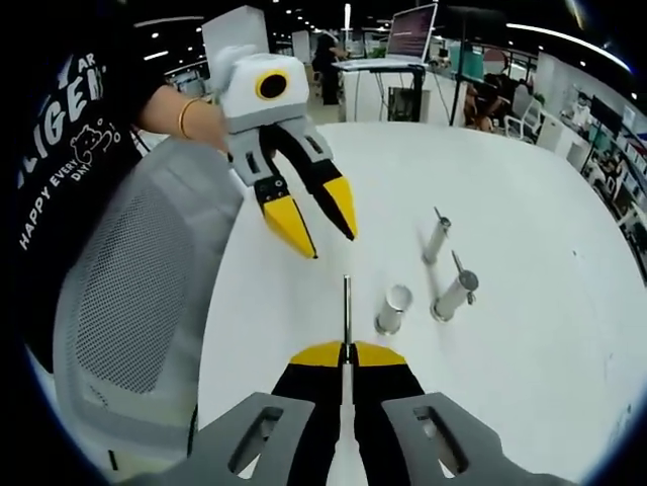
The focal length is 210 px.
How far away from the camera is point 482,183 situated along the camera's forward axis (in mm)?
324

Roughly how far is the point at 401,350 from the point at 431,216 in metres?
0.187

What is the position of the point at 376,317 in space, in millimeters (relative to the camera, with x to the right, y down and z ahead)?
(39, 68, 200)

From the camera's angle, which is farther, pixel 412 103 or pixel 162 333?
pixel 412 103

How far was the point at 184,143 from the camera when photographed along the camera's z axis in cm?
25.0

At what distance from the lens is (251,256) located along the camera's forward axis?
0.842 feet

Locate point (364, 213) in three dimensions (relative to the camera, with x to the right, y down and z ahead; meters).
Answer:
(0.037, -0.047, 0.289)

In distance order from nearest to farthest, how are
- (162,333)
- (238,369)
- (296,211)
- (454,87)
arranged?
1. (296,211)
2. (238,369)
3. (162,333)
4. (454,87)

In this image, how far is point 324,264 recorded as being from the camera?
0.242m

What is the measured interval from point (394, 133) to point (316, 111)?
311.3 cm

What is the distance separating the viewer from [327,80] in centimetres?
282.5

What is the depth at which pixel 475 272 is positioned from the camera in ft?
0.714

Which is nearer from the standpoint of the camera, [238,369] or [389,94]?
[238,369]

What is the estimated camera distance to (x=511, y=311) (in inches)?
7.10

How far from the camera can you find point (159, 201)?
0.212 metres

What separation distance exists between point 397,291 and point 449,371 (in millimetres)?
106

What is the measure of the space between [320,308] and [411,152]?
359 mm

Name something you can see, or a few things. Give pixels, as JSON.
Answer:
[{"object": "thin cotter pin", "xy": [346, 303]}, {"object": "grey mesh chair", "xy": [132, 303]}]
